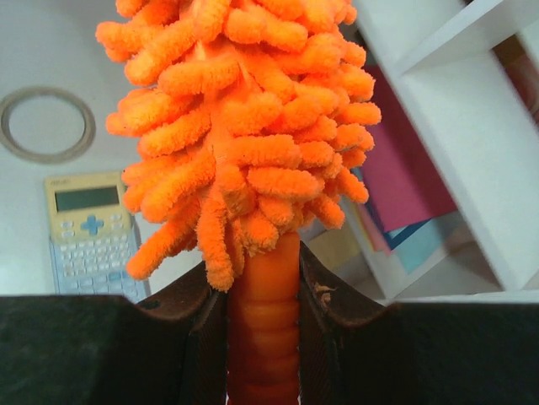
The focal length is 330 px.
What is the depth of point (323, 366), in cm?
6.1
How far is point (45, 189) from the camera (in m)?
0.344
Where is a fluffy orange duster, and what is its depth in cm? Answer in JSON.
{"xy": [249, 114], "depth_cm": 8.2}
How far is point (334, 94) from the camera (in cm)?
9.0
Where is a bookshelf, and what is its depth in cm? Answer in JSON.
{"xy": [431, 46], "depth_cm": 23.2}
